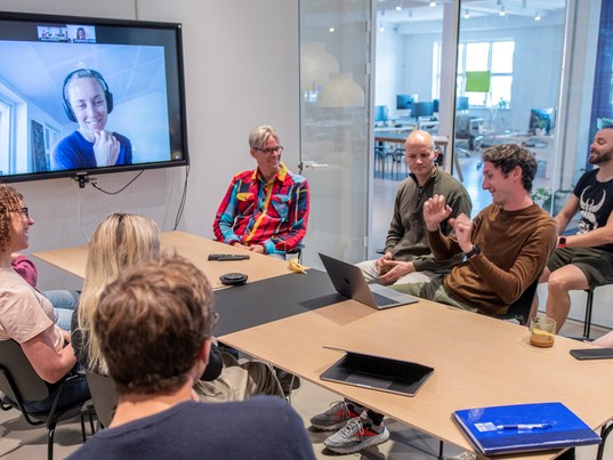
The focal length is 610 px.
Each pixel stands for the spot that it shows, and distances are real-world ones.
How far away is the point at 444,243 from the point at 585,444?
1.69 m

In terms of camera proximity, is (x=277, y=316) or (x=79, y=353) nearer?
(x=79, y=353)

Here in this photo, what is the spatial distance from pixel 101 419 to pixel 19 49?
247cm

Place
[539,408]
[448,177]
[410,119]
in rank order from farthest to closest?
[410,119]
[448,177]
[539,408]

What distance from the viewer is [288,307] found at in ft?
8.21

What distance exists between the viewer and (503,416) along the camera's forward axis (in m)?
1.59

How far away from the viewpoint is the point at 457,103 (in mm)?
4907

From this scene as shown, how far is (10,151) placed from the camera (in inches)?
142

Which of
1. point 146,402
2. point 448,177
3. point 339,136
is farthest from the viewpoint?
point 339,136

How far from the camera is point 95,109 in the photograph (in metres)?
3.93

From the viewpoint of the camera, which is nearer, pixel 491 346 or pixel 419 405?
pixel 419 405

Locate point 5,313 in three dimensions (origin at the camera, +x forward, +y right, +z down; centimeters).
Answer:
(203, -101, 28)

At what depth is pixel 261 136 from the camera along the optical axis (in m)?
3.77

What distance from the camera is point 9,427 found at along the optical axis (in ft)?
10.2

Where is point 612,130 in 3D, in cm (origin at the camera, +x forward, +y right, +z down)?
(387, 193, -63)

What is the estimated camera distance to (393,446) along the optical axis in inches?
112

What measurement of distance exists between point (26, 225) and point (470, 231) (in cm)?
183

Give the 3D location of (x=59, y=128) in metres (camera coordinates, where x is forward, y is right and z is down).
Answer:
(3.80, -1.54, -0.64)

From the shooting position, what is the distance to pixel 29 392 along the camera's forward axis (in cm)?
220

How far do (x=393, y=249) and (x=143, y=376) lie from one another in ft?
8.78

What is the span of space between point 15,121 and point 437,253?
2.57 metres

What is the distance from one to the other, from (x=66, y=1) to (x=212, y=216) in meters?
1.78

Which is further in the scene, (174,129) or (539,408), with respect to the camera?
(174,129)
